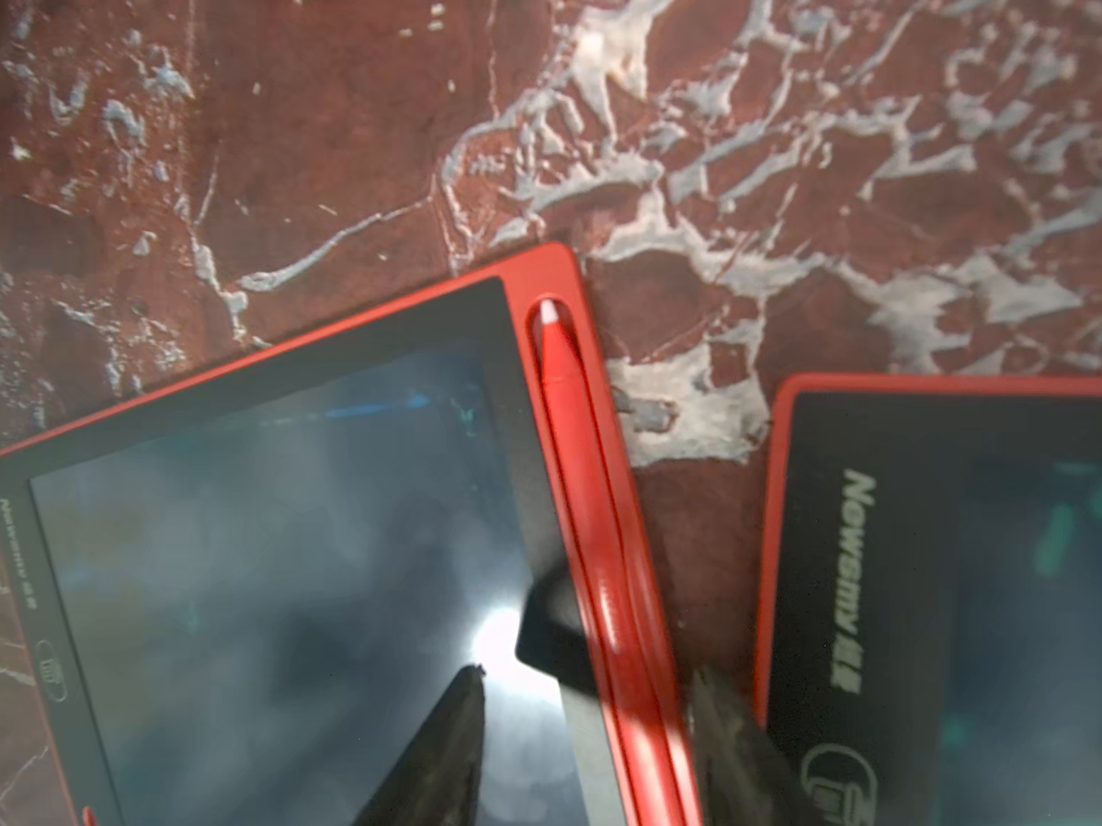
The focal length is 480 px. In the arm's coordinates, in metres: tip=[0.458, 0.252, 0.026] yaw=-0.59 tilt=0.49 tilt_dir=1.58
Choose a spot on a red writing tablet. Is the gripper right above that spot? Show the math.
Red writing tablet: at (271, 529)
Where the gripper would land: (595, 674)
Error right in the picture ≈ -0.089 m
Error up in the picture ≈ 0.021 m
Picture right, in the arm's axes = (cos(yaw), sin(yaw)) = (cos(-0.59), sin(-0.59)) = (0.831, -0.556)
Picture up, in the arm's axes = (-sin(yaw), cos(yaw)) = (0.556, 0.831)
Move = error right × picture right + error up × picture up = -0.089 × (0.831, -0.556) + 0.021 × (0.556, 0.831) = (-0.062, 0.067) m
Target = tip + move = (0.458, 0.252) + (-0.062, 0.067) = (0.396, 0.319) m
Distance to move = √((-0.062)² + 0.067²) = 0.091 m
Lined up (within 0.02 m)? 0.091 ≥ 0.02, so no
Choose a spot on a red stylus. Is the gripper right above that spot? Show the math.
Red stylus: at (581, 457)
Where the gripper would land: (595, 674)
Error right in the picture ≈ -0.002 m
Error up in the picture ≈ 0.043 m
Picture right, in the arm's axes = (cos(yaw), sin(yaw)) = (cos(-0.59), sin(-0.59)) = (0.831, -0.556)
Picture up, in the arm's axes = (-sin(yaw), cos(yaw)) = (0.556, 0.831)
Move = error right × picture right + error up × picture up = -0.002 × (0.831, -0.556) + 0.043 × (0.556, 0.831) = (0.022, 0.037) m
Target = tip + move = (0.458, 0.252) + (0.022, 0.037) = (0.480, 0.289) m
Distance to move = √(0.022² + 0.037²) = 0.043 m
Lined up (within 0.02 m)? 0.043 ≥ 0.02, so no
